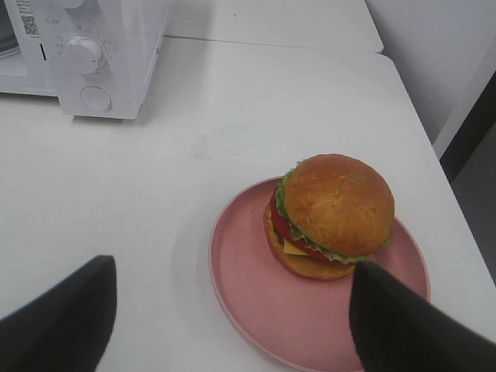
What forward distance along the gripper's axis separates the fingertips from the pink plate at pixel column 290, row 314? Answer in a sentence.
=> Along the gripper's pointing direction, the pink plate lies ahead of the fingertips by 184mm.
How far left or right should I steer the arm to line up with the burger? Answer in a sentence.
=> The left-right offset of the burger with respect to the end effector is 77mm right.
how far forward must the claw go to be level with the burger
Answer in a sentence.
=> Projected onto the approach axis, the distance from the fingertips to the burger comes to 195mm.
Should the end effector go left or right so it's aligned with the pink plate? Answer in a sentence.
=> With the gripper as reference, the pink plate sits to the right.
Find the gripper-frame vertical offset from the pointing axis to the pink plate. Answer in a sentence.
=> The vertical component of the pink plate's offset from the gripper axis, in the wrist image, is 159mm down.
